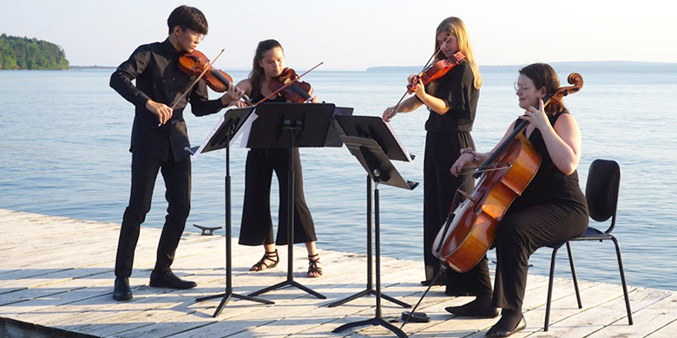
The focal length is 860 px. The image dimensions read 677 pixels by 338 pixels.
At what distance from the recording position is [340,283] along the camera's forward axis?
466 centimetres

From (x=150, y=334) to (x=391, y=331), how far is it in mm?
1053

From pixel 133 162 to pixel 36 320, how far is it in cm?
89

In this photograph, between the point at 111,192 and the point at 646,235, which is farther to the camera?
the point at 111,192

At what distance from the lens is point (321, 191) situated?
12.3 metres

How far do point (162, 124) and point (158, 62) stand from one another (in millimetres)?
311

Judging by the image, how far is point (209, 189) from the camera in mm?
12547

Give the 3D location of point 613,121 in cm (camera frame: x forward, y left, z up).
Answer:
(2350, -751, 129)

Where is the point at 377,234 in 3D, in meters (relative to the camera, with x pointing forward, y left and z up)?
(3.96, -0.18, -0.30)

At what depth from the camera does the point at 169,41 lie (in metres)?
4.32

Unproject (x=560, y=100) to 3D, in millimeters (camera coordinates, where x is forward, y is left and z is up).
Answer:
(3670, -947, 295)

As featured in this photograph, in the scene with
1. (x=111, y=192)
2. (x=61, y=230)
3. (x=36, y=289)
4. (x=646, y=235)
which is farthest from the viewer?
(x=111, y=192)

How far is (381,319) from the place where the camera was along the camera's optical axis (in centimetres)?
379

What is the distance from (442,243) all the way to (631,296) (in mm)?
1308

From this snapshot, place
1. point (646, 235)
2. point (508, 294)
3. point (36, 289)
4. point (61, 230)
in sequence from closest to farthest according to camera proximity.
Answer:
point (508, 294)
point (36, 289)
point (61, 230)
point (646, 235)

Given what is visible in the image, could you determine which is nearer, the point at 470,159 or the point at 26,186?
the point at 470,159

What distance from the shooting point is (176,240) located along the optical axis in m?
4.58

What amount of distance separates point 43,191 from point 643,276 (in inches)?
347

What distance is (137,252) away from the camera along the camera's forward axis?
5.46 m

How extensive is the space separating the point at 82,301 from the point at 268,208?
1166 millimetres

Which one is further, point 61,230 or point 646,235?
point 646,235

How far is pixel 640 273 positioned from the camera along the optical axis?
25.8 ft

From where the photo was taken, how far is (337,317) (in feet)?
13.2
